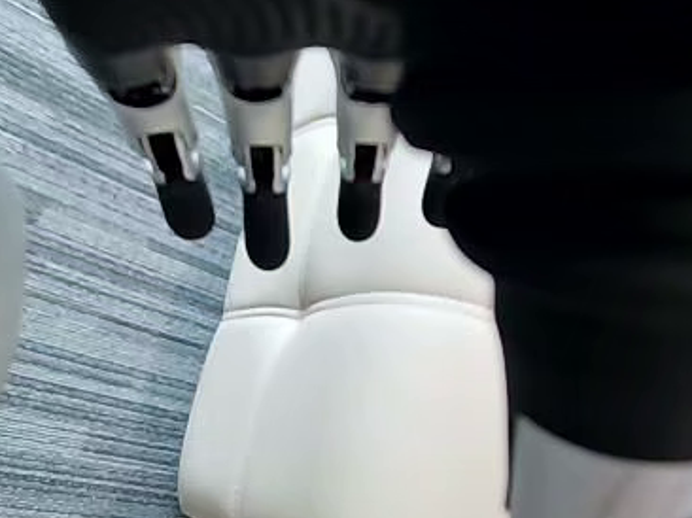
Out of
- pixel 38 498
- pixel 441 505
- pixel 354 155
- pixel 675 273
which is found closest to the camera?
pixel 675 273

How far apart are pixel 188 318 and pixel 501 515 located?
436 mm

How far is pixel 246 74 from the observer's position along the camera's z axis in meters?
0.132

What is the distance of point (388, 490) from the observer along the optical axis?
0.317m

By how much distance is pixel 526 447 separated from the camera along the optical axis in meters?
0.075

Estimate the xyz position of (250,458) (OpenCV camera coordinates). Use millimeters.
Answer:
(-71, 148, 411)

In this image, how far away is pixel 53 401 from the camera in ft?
1.785

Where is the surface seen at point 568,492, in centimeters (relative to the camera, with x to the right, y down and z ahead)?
(2.8, 3.0, 7.1)

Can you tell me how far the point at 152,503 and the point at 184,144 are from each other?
0.547 meters

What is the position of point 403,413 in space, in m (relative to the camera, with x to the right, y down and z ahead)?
(0.034, 0.090, 0.330)

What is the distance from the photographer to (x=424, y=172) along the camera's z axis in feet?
1.281

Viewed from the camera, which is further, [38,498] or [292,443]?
[38,498]

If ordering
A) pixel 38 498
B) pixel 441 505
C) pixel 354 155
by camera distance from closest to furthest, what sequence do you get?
pixel 354 155
pixel 441 505
pixel 38 498

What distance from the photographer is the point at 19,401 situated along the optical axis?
521 millimetres

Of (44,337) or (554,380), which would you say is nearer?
(554,380)

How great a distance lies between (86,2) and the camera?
77 millimetres

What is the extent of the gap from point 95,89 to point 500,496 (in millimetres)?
554

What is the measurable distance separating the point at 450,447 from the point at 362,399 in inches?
2.42

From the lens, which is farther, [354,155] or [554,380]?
[354,155]

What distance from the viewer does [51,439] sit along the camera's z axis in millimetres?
536

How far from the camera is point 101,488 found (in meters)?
0.554

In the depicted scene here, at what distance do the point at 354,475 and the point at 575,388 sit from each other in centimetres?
29.0

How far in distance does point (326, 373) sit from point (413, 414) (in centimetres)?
7.6
